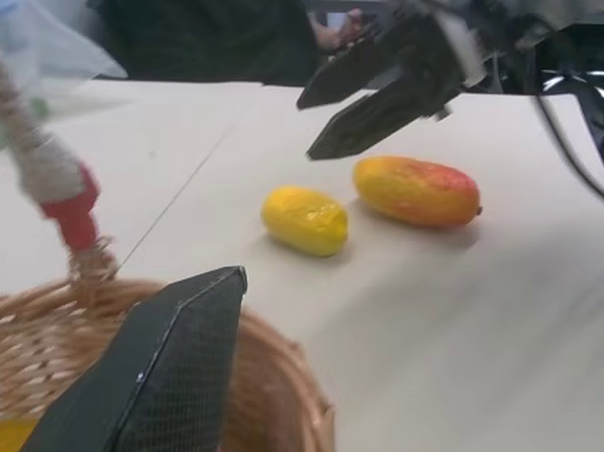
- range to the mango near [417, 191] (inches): 18
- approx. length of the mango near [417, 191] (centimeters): 11
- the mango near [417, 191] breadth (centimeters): 5
